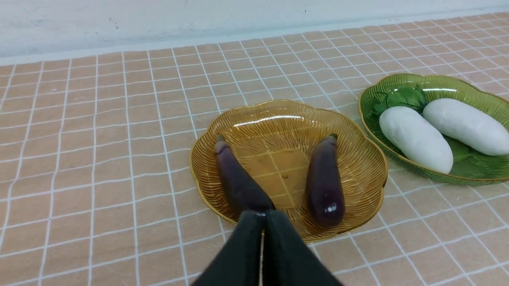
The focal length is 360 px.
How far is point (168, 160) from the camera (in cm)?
49.8
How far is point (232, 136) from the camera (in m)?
0.514
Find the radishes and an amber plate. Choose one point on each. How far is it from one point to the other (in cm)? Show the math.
Radishes: at (415, 139), depth ≈ 49.7 cm
Amber plate: at (278, 115), depth ≈ 52.4 cm
Gap across the image ≈ 19.0 cm
Depth gap = 52.4 - 49.7 = 2.7 cm
Distance = √(gap across the image² + depth gap²) = √(19.0² + 2.7²) = 19.2 cm
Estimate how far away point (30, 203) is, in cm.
44.1
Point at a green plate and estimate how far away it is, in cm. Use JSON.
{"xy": [477, 91], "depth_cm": 59.1}
